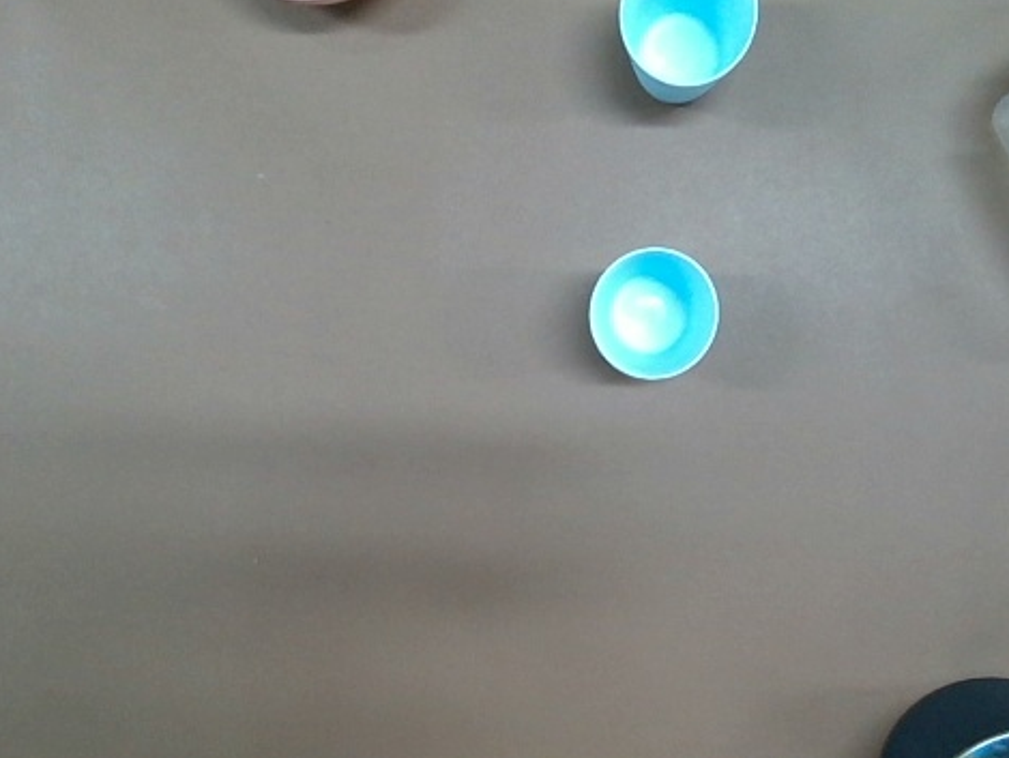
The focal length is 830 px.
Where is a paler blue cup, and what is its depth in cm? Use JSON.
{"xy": [688, 18], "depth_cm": 53.1}
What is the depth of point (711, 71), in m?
0.534
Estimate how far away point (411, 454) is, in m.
0.601
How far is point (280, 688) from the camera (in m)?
0.641
